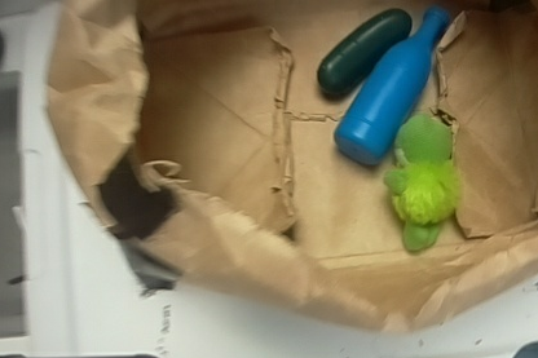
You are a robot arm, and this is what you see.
Operator: How wide does the blue bottle measure?
[1] 0.02 metres [2] 0.03 metres [3] 0.05 metres
Robot: [2] 0.03 metres
